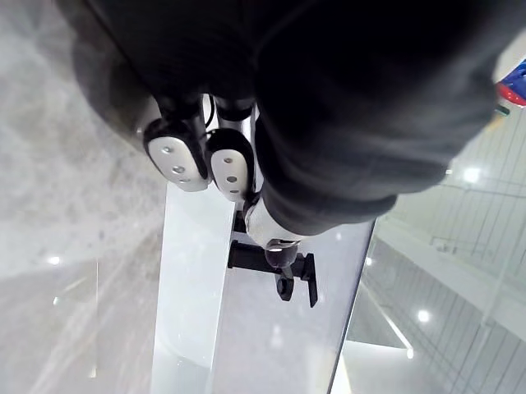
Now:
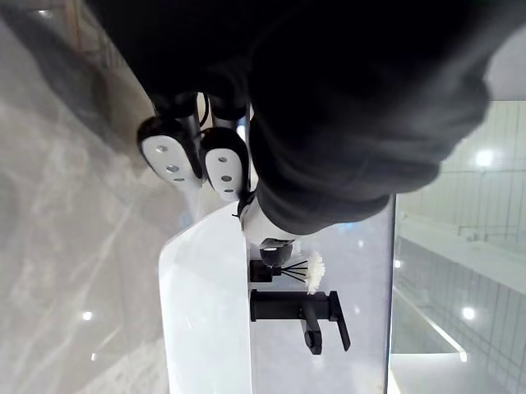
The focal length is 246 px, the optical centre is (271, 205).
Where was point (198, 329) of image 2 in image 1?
[181, 257]
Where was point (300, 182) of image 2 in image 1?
on the gripper
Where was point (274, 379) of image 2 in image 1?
[237, 329]
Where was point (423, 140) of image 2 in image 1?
on the gripper
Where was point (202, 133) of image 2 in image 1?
on the gripper
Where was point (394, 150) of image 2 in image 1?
on the gripper
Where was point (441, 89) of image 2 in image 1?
on the gripper
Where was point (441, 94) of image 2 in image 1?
on the gripper
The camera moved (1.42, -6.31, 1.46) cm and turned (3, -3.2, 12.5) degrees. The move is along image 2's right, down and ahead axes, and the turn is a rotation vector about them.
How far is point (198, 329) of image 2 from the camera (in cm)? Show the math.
Same point in image 1: (181, 257)
Lens distortion: small
Corrected for the turn = (181, 257) rotated by (-3, 3.2, -12.5) degrees = (210, 286)
Shift in y = 286 - 329 = -43 px
Pixels from centre = 286 - 205 = 81 px
Depth = (focal length * move down - pixels from centre * move ahead) / shift = (246 * (-6.31) - 81 * 1.46) / (-43) = (-1552.26 - 118.26) / (-43) = -1670.52 / (-43) = 38.8 cm
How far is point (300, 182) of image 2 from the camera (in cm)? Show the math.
Same point in image 1: it moves with the camera, so can't triangulate
Depth ≈ 7.5 cm
